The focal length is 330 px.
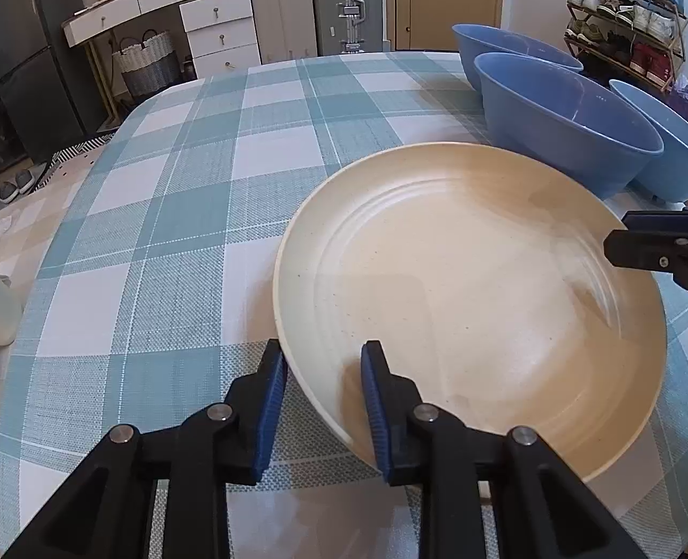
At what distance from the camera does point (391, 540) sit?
0.12 metres

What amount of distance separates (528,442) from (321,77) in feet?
1.82

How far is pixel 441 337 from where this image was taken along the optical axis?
0.554 ft

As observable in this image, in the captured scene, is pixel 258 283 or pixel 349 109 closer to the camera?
pixel 258 283

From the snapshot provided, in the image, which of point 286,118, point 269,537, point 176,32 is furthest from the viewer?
point 176,32

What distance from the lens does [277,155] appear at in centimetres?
31.4

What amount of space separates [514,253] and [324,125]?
26.7 centimetres

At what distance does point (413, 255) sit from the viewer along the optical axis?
7.72 inches

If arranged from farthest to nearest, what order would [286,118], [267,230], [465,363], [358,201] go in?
[286,118] > [267,230] > [358,201] > [465,363]

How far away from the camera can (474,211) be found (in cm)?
21.7

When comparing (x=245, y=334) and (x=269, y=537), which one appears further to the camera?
(x=245, y=334)

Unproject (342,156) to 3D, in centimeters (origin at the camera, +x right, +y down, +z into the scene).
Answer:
(0.0, -12.3, 31.1)

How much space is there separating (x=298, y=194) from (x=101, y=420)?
23.2 centimetres

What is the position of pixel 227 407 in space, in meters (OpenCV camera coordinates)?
(-0.029, 0.033, 0.076)

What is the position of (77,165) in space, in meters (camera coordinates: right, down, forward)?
(-1.671, -0.699, 1.454)

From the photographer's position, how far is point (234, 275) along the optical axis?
21.6 cm

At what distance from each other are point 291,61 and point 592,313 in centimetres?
64.2

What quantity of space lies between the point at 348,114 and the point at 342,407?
361mm

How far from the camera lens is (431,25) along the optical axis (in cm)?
218.0

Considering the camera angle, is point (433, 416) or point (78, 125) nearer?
point (433, 416)

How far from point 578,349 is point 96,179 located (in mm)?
514

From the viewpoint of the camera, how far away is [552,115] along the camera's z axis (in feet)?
0.55

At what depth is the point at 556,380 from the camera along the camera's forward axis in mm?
149
